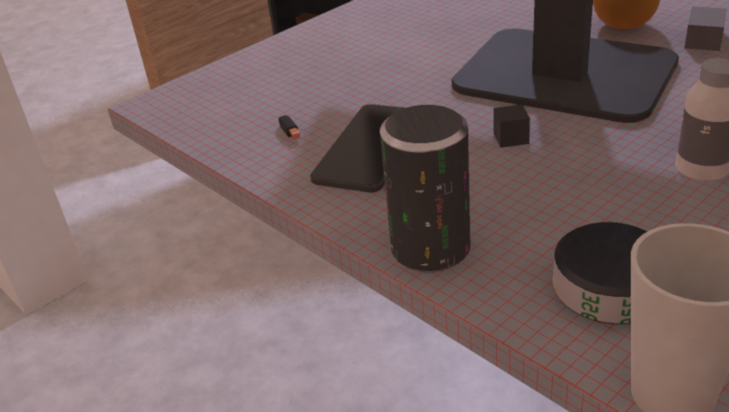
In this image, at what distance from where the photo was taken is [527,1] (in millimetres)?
1080

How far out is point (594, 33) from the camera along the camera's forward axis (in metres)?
0.98

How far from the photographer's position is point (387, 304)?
1.74 metres

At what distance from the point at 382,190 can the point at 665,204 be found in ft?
0.82

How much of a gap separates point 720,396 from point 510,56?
512 millimetres

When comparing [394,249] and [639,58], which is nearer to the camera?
[394,249]

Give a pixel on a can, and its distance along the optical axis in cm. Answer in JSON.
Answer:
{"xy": [597, 270], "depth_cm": 57.1}

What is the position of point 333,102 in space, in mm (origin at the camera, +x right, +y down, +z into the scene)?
(-34, -117, 893)

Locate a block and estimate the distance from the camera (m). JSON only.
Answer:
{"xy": [706, 28], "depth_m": 0.899}

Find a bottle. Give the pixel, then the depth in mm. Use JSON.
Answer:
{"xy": [706, 124], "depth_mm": 678}

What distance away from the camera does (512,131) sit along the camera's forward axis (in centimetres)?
77.4

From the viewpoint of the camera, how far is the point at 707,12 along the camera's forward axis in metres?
0.93

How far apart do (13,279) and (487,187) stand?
1371 mm

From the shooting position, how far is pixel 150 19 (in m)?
2.13

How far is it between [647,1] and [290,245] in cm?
118.2

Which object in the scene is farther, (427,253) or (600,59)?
(600,59)

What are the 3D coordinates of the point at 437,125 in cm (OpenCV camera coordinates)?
(5.4, -6.0, 58.8)

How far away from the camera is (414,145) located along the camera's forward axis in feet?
1.87

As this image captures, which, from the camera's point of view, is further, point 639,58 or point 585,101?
point 639,58

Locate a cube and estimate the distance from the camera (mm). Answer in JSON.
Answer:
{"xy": [511, 125], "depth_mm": 770}

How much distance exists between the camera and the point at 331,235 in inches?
27.26
